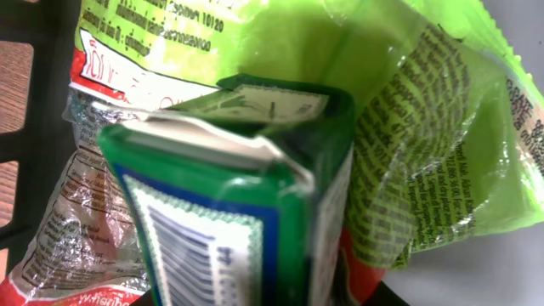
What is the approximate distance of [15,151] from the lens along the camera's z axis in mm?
78

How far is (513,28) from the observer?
93mm

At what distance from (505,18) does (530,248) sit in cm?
7.8

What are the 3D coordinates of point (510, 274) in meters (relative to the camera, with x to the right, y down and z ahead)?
(0.081, 0.041, 0.093)

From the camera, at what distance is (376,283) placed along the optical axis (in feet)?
0.207

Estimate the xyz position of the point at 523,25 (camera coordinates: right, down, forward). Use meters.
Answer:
(0.084, -0.043, 0.092)

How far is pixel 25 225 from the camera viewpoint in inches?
3.52

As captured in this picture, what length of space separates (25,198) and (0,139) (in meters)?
0.021

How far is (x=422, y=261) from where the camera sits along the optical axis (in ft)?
0.323

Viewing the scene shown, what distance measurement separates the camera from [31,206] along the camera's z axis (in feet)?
0.287

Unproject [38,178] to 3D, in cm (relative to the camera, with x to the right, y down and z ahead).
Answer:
(-7.3, 0.8, 8.5)

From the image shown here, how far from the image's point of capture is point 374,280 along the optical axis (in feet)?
0.210

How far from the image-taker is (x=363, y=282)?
0.062m

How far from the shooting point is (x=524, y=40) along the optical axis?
9.3cm
